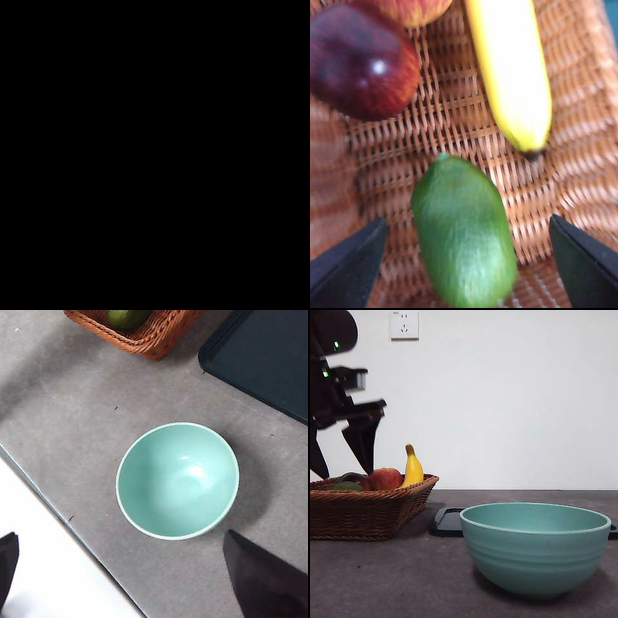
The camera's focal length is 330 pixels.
The left/right gap between the gripper fingers and the teal bowl at (177,479) measures 6.2 centimeters to the right.
The axial distance from the jaws to the teal bowl at (177,479) is 23.3 centimeters.
